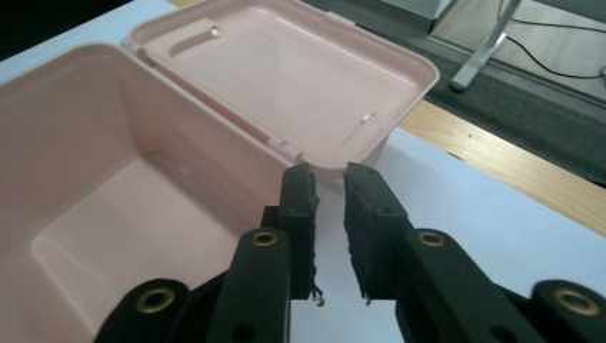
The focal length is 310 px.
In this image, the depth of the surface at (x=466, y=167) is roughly 32.2 centimeters.
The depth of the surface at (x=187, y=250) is 26.9 centimeters.
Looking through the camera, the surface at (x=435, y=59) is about 140.1 centimeters away.
